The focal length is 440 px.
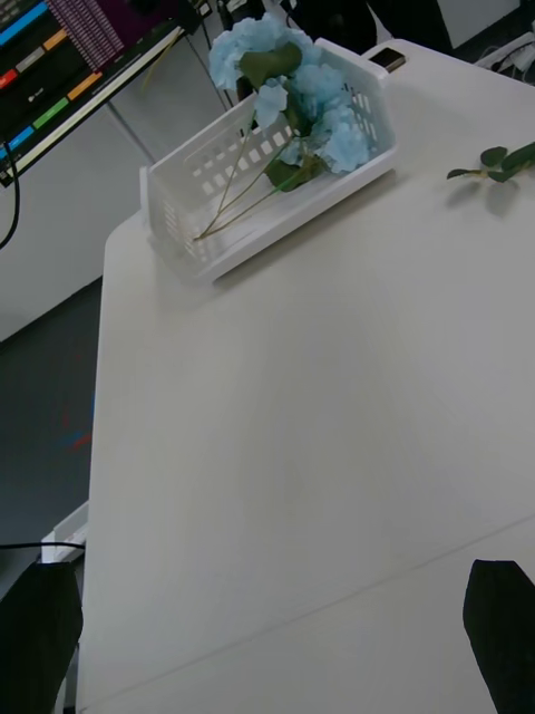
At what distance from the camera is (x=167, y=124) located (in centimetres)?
210.8

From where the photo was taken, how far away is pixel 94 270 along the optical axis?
2.663 m

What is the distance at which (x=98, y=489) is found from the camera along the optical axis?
53.0 centimetres

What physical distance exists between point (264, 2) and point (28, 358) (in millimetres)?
2378

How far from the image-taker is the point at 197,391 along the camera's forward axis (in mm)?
540

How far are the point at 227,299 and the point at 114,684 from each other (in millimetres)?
447

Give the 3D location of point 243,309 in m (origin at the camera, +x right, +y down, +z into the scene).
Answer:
(-0.025, -0.065, 0.588)

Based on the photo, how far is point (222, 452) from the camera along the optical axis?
1.529 ft

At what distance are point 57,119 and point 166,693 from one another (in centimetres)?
193.6

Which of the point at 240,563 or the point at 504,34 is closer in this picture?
the point at 240,563

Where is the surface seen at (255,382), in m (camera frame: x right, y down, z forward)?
(-0.007, 0.027, 0.500)

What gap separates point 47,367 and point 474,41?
2.789 m

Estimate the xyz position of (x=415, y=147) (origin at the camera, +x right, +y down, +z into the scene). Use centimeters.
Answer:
(21.3, -29.3, 60.5)

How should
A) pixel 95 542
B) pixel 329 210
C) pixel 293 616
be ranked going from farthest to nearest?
pixel 329 210, pixel 95 542, pixel 293 616

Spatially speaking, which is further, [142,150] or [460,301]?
[142,150]

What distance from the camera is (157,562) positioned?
428mm

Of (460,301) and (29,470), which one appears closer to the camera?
(460,301)

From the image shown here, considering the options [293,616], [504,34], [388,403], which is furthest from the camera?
[504,34]

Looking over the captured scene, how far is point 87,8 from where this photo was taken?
1.569 metres

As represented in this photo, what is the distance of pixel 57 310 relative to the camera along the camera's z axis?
9.360ft

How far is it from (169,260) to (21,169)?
150.6 cm

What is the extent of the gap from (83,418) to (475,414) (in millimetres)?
1988

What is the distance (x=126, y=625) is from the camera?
0.405 m
